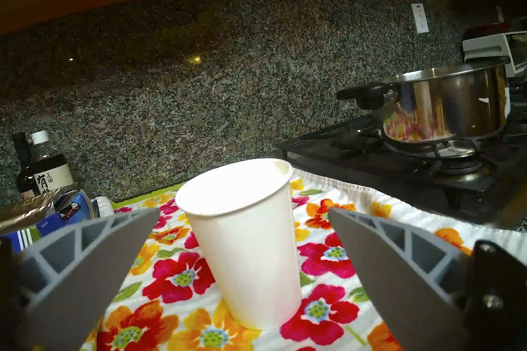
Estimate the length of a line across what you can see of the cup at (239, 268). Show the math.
True size ≈ 12.4 cm
Edges: (232, 163), (243, 326)
Apparent size = √((243 - 232)² + (326 - 163)²) = 163 px
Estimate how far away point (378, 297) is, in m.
0.075
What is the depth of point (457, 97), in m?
0.263
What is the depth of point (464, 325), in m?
0.043
